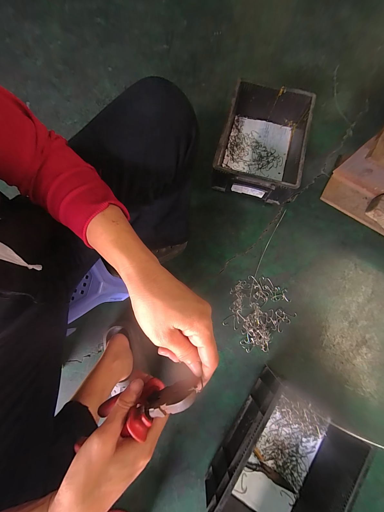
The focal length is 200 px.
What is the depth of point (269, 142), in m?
0.568
